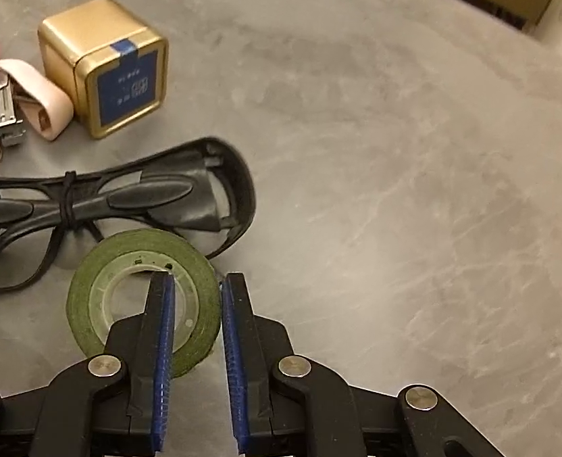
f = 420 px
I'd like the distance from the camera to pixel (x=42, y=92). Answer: 16.4 cm.
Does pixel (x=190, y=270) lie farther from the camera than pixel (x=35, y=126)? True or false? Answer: False.
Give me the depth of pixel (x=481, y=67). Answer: 33.5 cm.
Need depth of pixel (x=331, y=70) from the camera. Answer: 26.6 cm.
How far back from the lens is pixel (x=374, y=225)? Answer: 21.0 cm.
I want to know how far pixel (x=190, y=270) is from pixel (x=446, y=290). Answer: 14.0 cm.
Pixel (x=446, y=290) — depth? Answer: 20.3 cm.
